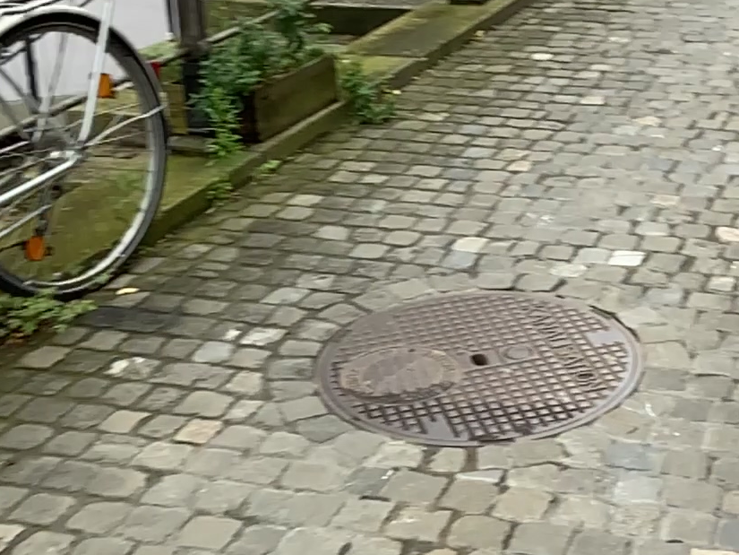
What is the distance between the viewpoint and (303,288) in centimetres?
350

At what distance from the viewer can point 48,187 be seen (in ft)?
11.6

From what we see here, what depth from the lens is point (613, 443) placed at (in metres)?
2.74

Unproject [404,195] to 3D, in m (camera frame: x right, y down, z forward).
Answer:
(0.10, -0.23, 4.02)

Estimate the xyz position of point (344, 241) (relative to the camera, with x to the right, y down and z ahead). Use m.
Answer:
(-0.07, -0.09, 3.74)

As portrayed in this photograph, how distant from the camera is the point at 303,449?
9.28 feet

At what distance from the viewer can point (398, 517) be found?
2.59m

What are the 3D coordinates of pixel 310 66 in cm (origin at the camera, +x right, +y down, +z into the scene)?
(-19, -69, 470)

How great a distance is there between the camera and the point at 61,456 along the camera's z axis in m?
2.88

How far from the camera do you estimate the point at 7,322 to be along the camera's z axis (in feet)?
11.2

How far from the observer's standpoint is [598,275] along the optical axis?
3.43 m

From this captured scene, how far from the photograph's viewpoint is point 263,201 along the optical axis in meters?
4.03
